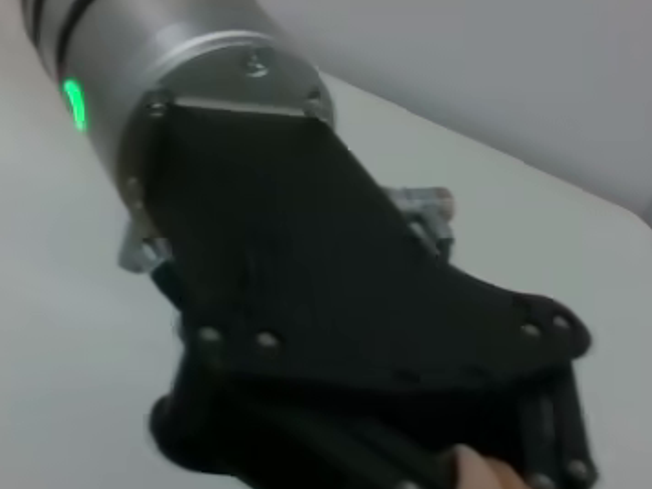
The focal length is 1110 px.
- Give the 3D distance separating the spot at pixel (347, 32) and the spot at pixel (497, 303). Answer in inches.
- ~21.9 in.
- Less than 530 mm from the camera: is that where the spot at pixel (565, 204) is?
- No.
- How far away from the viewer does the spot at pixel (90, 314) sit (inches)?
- ~20.2 in.
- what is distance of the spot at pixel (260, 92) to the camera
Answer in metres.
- ~0.296 m.
